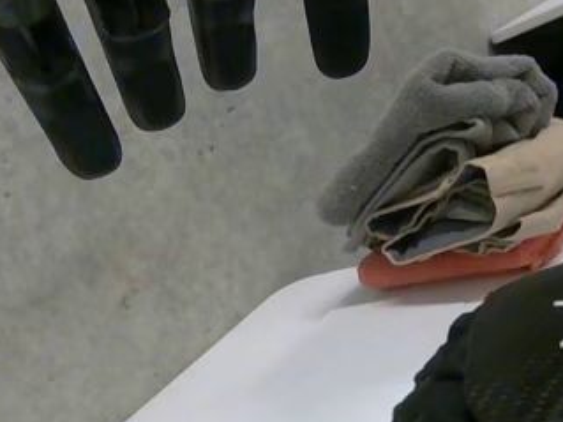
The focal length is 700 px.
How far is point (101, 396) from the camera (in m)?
0.734
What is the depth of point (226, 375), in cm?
73.0
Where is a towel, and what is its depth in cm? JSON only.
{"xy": [489, 103], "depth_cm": 56.1}
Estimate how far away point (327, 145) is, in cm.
110.2
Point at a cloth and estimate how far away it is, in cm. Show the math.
Pixel: (502, 198)
Edges: (478, 157), (518, 241)
Apparent span = sqrt((518 - 478)^2 + (241 - 157)^2) = 93 px
True span: about 7.7 cm
Depth = focal length * true span / apparent span = 700 * 7.7 / 93 = 58.0 cm
